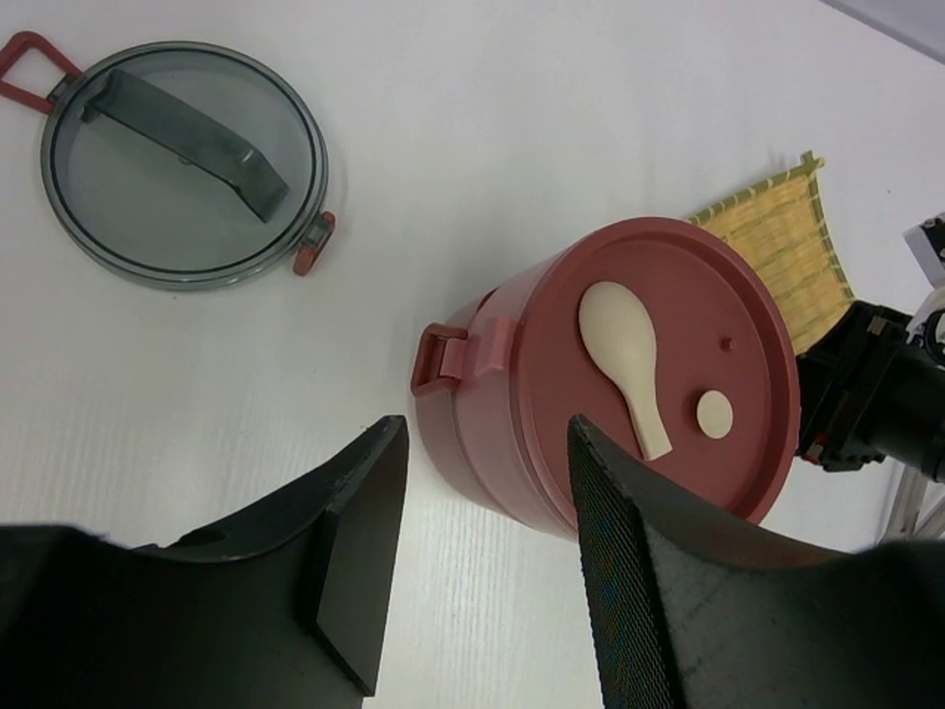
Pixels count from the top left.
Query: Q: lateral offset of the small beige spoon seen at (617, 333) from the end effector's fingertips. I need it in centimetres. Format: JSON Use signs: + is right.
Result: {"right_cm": 5.4}
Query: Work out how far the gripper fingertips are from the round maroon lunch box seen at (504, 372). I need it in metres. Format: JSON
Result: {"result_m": 0.072}
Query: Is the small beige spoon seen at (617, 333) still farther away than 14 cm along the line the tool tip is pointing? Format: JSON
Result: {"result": false}
